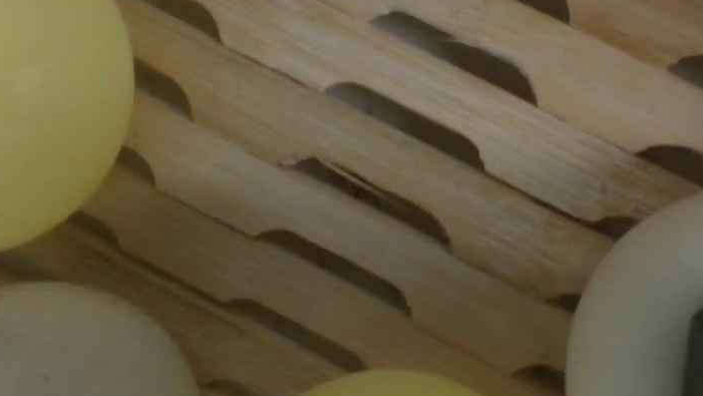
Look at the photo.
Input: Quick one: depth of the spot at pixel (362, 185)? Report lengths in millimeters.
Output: 158
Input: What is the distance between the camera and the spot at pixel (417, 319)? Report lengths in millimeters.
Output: 158
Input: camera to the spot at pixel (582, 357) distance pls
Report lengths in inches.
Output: 5.1
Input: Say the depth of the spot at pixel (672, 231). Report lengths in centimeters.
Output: 12.5
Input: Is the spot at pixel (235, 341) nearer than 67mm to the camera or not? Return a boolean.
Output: False
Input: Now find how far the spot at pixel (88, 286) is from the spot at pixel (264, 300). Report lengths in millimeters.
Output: 29
